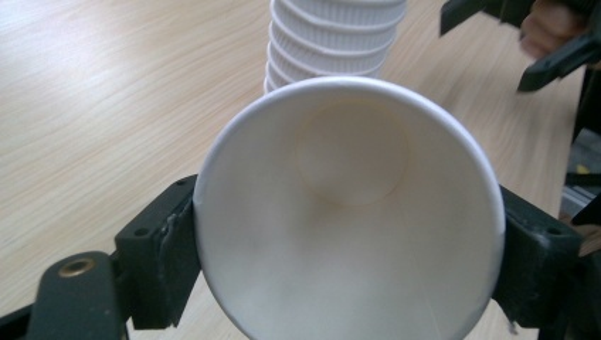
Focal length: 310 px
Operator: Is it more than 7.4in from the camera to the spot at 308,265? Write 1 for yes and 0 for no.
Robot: 0
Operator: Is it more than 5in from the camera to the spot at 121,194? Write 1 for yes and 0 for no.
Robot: 1
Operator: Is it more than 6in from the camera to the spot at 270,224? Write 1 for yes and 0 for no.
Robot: 0
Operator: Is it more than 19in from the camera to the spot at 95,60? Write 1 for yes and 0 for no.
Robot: 0
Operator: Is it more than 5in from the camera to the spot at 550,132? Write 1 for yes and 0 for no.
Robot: 1
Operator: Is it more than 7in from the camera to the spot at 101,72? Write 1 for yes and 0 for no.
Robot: 1
